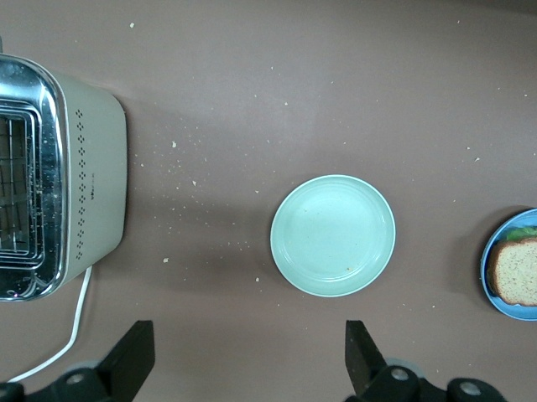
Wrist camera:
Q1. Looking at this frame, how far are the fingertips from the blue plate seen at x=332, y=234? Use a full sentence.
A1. The Euclidean distance from the gripper fingertips to the blue plate seen at x=332, y=234 is 37.9 centimetres.

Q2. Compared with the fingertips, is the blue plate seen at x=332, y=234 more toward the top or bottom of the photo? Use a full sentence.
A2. The blue plate seen at x=332, y=234 is closer to the top edge than the fingertips.

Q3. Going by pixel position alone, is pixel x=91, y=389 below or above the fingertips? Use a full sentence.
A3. In the image, pixel x=91, y=389 is below the fingertips.

